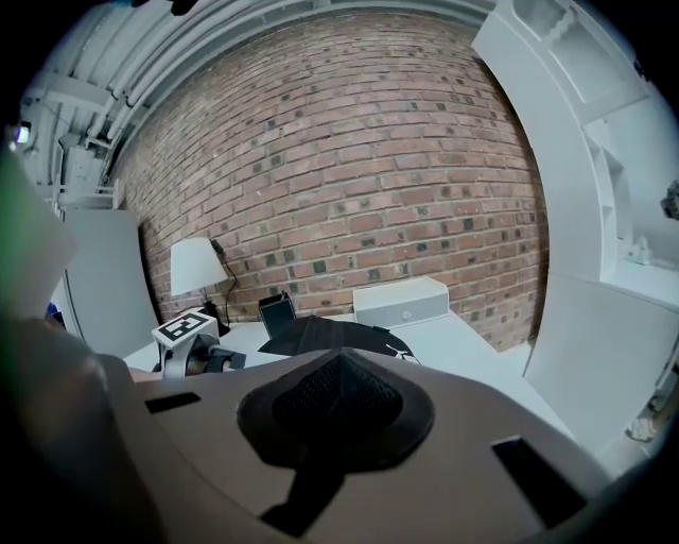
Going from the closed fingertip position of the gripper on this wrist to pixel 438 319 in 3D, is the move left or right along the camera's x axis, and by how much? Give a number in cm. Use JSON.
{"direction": "right", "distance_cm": 25.4}

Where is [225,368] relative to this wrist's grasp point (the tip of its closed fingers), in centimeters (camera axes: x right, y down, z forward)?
(-10.7, 4.5, 1.7)

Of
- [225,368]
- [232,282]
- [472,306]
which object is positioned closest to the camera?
[225,368]

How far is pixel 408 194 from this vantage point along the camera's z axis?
0.467 m

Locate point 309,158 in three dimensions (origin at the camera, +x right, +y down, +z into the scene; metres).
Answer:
(-0.107, -0.376, 0.479)

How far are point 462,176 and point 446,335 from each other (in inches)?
20.41

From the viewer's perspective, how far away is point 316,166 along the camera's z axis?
48.1cm

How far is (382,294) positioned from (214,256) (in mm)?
580

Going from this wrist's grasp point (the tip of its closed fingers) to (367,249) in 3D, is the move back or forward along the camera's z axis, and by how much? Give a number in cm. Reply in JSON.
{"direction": "forward", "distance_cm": 40.5}

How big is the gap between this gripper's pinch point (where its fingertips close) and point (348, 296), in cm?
44.2

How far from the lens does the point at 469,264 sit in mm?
478

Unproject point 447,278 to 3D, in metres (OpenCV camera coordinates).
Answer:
(0.370, 0.033, 0.497)

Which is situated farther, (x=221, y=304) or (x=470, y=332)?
(x=221, y=304)

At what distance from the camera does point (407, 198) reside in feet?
1.539

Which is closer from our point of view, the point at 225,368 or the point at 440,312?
the point at 225,368

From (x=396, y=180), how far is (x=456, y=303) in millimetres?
481

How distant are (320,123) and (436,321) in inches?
28.37

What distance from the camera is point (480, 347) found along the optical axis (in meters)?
0.225

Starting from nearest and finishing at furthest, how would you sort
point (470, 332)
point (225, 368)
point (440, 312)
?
point (225, 368), point (470, 332), point (440, 312)

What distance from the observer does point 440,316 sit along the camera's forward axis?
360 millimetres

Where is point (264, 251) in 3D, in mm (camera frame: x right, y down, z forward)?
(-277, -66, 551)

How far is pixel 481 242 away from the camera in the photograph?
1.510ft

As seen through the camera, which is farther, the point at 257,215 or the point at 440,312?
the point at 257,215

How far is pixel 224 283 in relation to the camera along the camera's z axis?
59.7cm

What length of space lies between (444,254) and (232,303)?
0.845 meters

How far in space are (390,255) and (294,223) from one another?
34.0 cm

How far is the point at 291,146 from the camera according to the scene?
475mm
